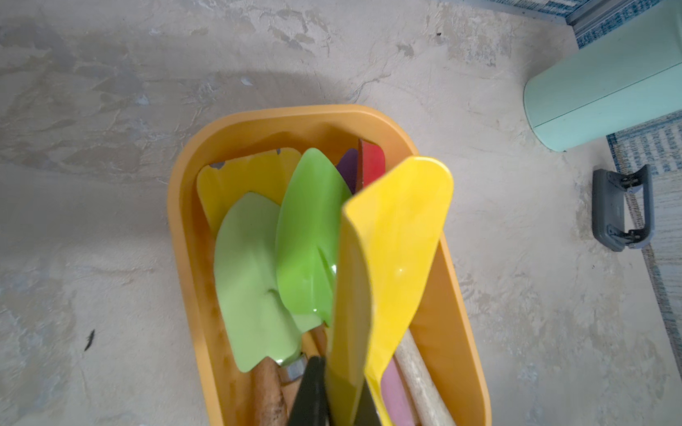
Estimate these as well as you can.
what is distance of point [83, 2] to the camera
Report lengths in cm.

approximately 18.6 cm

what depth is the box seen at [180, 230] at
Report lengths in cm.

approximately 13.0 cm

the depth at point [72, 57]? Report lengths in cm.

approximately 17.8 cm

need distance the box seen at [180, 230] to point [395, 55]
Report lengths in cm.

approximately 27.4 cm

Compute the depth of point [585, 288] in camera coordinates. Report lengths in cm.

approximately 35.9 cm

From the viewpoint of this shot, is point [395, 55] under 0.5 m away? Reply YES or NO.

YES

